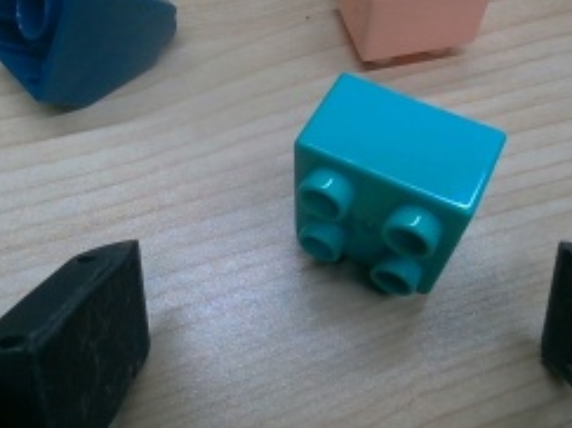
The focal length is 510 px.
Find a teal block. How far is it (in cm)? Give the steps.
Pixel: (394, 158)
Opposite edges: (296, 150), (467, 221)
Apparent span = sqrt((467 - 296)^2 + (221 - 150)^2) = 185 px
Real span: about 3.1 cm
Distance from the camera = focal length * real span / apparent span = 510 * 3.1 / 185 = 8.5 cm
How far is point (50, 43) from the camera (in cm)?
12.4
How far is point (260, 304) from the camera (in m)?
0.107
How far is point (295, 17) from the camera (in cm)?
14.9
